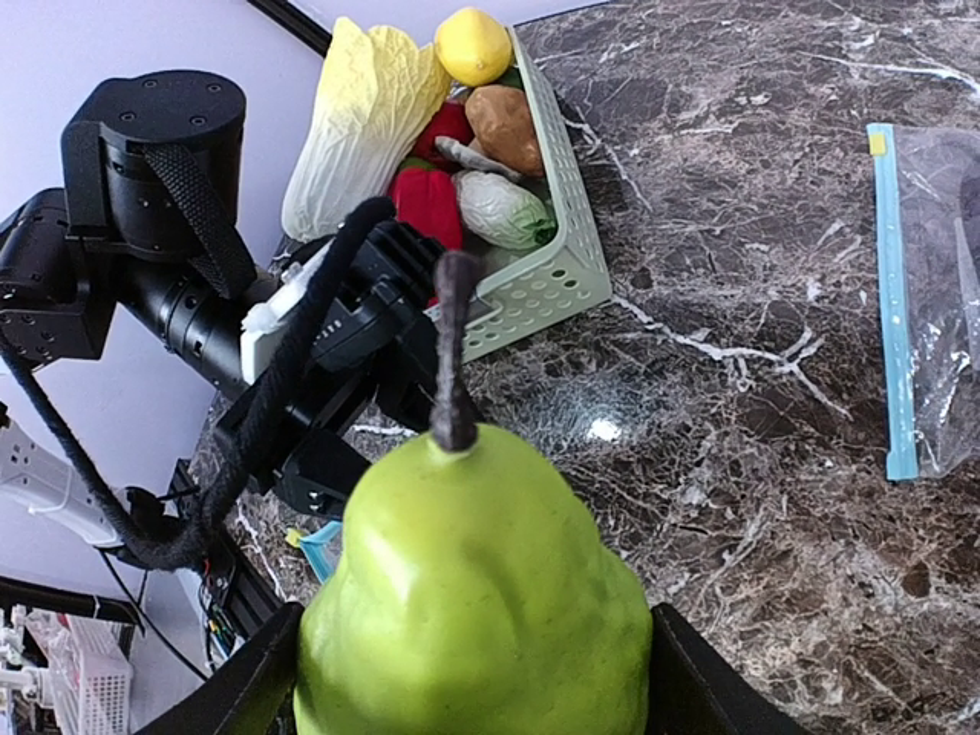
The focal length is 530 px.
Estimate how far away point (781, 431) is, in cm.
24.7
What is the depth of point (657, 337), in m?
0.315
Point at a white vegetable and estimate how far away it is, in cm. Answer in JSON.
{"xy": [501, 213], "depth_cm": 37.0}
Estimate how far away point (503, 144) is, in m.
0.372
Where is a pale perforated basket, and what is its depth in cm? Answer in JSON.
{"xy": [559, 279], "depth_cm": 31.4}
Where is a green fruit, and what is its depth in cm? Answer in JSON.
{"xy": [478, 611], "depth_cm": 6.1}
